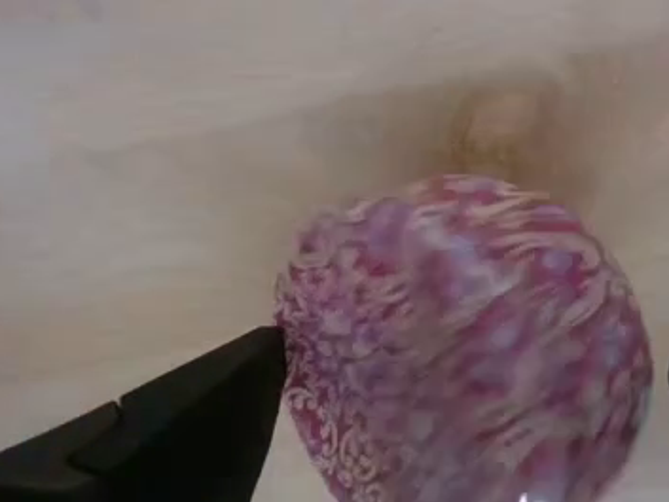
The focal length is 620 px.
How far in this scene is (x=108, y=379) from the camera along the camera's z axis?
15.0cm

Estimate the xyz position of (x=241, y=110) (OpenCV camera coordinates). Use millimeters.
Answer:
(-19, -29, 131)

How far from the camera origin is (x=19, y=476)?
61mm

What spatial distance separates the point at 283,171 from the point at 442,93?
3.7cm

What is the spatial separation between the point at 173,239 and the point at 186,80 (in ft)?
0.111

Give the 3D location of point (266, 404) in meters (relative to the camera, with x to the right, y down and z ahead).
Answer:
(-0.010, 0.024, 0.100)

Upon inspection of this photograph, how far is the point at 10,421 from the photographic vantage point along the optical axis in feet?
0.512

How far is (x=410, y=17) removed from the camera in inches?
4.76

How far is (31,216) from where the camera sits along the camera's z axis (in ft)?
0.466

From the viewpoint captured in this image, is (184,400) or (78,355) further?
(78,355)

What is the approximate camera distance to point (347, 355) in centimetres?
9.7

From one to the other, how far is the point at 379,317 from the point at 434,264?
0.039 feet

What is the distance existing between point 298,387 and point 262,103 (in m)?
0.059

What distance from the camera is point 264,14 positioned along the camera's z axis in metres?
0.125

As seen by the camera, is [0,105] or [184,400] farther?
[0,105]

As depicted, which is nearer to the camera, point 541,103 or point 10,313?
point 541,103

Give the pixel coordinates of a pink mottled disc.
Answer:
[467,366]

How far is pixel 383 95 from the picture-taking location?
0.125 metres
